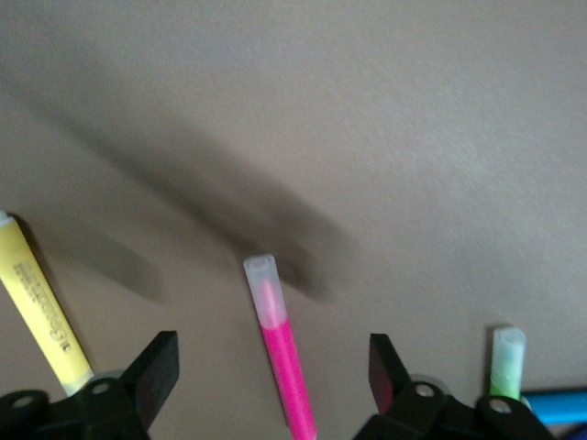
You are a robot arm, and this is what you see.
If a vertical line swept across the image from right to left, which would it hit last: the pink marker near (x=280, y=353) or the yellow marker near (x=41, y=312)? the yellow marker
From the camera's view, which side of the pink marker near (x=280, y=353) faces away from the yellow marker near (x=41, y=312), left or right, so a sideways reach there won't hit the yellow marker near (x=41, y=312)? right
